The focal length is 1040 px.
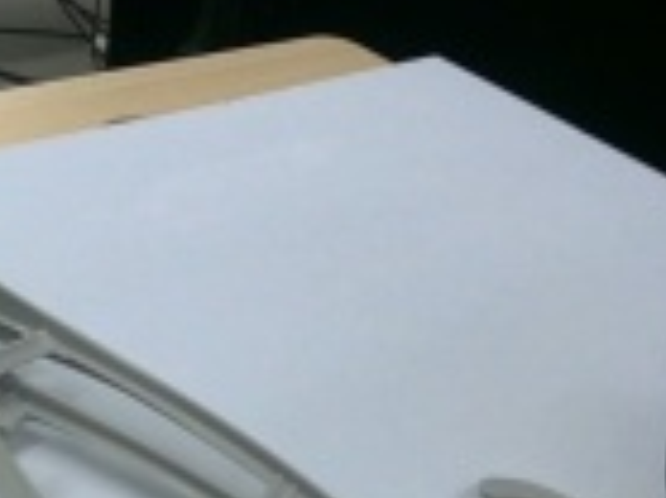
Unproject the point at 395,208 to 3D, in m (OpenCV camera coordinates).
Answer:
(0.031, -0.021, 0.559)

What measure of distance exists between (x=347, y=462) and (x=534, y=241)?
214 mm

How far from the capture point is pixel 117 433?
35.5 centimetres

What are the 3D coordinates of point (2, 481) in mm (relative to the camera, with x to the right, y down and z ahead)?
(-98, 69, 299)

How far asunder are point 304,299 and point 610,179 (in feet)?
0.85

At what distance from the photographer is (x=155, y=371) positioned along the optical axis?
40.3 centimetres

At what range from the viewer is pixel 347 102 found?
0.66 metres

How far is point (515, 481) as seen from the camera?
0.39m

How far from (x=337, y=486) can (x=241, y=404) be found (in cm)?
5.1

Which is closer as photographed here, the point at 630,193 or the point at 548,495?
the point at 548,495

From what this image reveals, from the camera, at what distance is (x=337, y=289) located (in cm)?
48.0

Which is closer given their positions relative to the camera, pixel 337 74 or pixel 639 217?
pixel 639 217

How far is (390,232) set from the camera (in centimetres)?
53.6

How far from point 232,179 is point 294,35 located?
1.08 metres

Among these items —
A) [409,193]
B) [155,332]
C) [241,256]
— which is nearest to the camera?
[155,332]

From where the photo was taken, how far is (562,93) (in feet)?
4.07

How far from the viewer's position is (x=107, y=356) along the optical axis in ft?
1.22

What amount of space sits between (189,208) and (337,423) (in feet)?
0.52

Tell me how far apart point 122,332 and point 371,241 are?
152mm

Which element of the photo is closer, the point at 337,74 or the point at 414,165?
the point at 414,165

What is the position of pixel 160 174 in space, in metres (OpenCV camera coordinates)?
(-0.090, -0.038, 0.534)

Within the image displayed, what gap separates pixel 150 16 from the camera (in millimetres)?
1657

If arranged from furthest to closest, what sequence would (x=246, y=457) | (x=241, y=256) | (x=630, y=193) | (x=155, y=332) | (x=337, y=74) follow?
(x=337, y=74) → (x=630, y=193) → (x=241, y=256) → (x=155, y=332) → (x=246, y=457)
